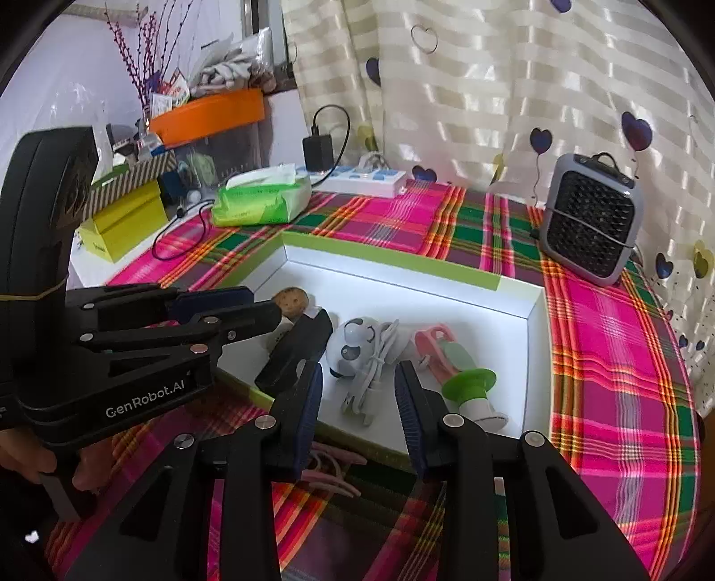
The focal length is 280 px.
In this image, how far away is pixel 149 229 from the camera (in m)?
0.390

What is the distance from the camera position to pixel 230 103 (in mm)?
383

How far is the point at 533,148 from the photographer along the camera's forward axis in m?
0.312

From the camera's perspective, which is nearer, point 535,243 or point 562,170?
point 562,170

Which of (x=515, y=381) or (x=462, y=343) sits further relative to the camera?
(x=462, y=343)

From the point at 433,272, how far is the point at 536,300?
8.8 centimetres

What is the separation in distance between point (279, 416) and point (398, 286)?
0.572 ft

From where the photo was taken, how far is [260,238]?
1.063ft

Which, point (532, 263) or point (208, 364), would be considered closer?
point (208, 364)

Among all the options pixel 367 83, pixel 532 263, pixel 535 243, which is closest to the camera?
pixel 532 263

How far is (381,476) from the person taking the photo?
0.414ft

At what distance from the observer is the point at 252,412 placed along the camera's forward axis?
157 millimetres

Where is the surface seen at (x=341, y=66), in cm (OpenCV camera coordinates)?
(-2.6, -40.6, 34.9)

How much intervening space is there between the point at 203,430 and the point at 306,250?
0.181m

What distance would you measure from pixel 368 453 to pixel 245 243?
286mm

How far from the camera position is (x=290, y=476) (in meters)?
0.065

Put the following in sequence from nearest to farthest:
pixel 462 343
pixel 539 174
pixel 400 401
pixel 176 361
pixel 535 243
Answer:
pixel 176 361
pixel 400 401
pixel 462 343
pixel 535 243
pixel 539 174

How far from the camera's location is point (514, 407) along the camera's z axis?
14.6cm

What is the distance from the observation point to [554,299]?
8.55 inches

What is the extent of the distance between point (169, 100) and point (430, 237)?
56.1 cm

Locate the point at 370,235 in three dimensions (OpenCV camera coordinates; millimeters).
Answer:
(17, -75, 314)

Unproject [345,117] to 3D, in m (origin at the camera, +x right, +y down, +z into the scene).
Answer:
(-0.019, -0.340, 0.432)

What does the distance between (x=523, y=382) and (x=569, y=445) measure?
0.059 m
